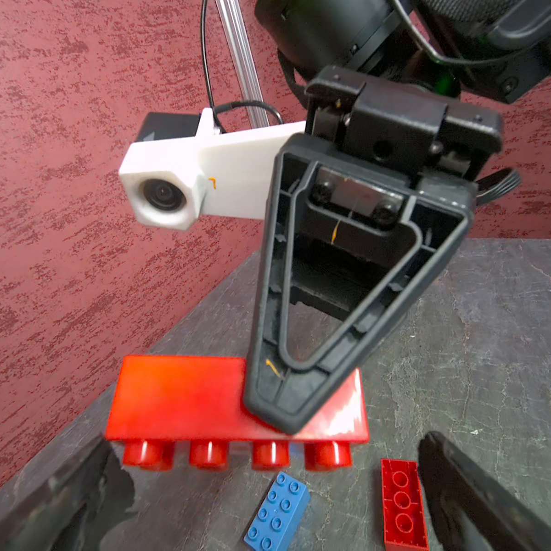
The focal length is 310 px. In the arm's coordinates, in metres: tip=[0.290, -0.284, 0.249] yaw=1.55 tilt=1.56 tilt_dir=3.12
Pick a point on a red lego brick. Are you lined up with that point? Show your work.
Red lego brick: pixel (403, 496)
Going straight down, the gripper lands at: (267, 448)
Offset right in the image ≈ 0.057 m
Offset up in the image ≈ 0.093 m (measured in the arm's xy plane; from this camera angle, the point appears below the landing spot)
Image right, in the arm's axes = (cos(yaw), sin(yaw)) = (cos(1.55), sin(1.55)) = (0.021, 1.000)
Image up, in the arm's axes = (-sin(yaw), cos(yaw)) = (-1.000, 0.021)
Move = offset right × image right + offset up × image up = 0.057 × (0.021, 1.000) + 0.093 × (-1.000, 0.021) = (-0.092, 0.059) m
Goal = tip + move = (0.290, -0.284) + (-0.092, 0.059) = (0.198, -0.225) m
Length of the move = √((-0.092)² + 0.059²) = 0.109 m
Lined up (within 0.02 m)? 0.109 ≥ 0.02, so no
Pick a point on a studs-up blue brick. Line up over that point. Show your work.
Studs-up blue brick: pixel (277, 519)
Going straight down, the gripper lands at: (267, 448)
Offset right in the image ≈ -0.055 m (measured in the arm's xy plane; from this camera angle, the point appears right of the landing spot)
Offset up in the image ≈ 0.091 m (measured in the arm's xy plane; from this camera angle, the point appears below the landing spot)
Image right, in the arm's axes = (cos(yaw), sin(yaw)) = (cos(1.55), sin(1.55)) = (0.021, 1.000)
Image up, in the arm's axes = (-sin(yaw), cos(yaw)) = (-1.000, 0.021)
Move = offset right × image right + offset up × image up = -0.055 × (0.021, 1.000) + 0.091 × (-1.000, 0.021) = (-0.092, -0.053) m
Goal = tip + move = (0.290, -0.284) + (-0.092, -0.053) = (0.198, -0.337) m
Length of the move = √((-0.092)² + (-0.053)²) = 0.106 m
Lined up before moving (within 0.02 m)? 0.106 ≥ 0.02, so no
